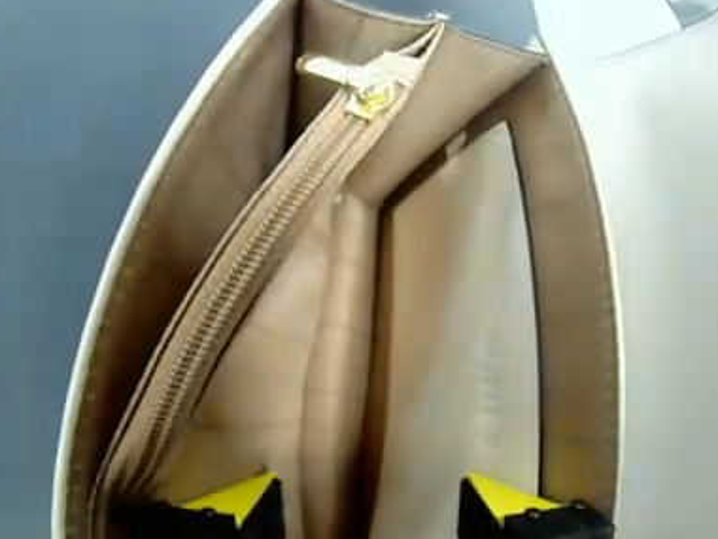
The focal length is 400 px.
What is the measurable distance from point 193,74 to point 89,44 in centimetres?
6.1

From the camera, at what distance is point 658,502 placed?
0.204 meters

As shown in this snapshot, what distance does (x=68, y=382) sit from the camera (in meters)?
0.123

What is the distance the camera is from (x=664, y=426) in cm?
22.5

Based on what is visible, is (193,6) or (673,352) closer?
(193,6)

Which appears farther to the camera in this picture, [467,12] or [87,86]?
[467,12]

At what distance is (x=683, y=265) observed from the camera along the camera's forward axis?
0.807 feet

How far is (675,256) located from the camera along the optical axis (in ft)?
0.831

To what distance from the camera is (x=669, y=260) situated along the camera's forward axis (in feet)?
0.845

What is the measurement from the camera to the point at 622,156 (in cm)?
31.3

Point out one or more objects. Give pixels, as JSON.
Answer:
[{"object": "zipped inner pocket", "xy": [250, 265]}]

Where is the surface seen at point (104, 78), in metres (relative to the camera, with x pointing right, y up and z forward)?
(-0.118, 0.094, 0.145)

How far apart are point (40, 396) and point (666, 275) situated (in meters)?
0.406

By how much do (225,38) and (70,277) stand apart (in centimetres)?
14.0

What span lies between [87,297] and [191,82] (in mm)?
110

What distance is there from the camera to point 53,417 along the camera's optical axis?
0.116m

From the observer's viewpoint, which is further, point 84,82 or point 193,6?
point 193,6

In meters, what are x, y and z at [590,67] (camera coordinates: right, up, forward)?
(0.232, 0.219, 0.327)
